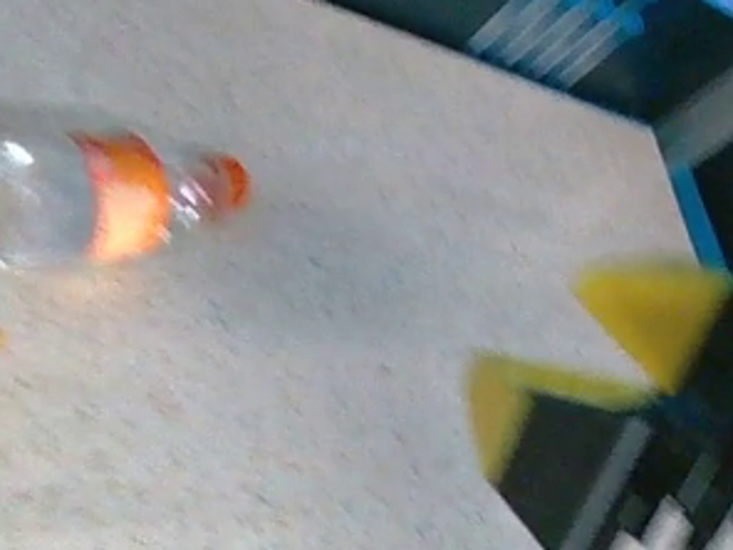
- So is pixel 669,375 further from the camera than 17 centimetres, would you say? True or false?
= true
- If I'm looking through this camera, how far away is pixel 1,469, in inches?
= 16.7
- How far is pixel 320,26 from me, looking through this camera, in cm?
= 68.9
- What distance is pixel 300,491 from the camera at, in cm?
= 50.0
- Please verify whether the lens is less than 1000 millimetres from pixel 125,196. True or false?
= true
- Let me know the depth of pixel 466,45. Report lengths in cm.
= 78.6
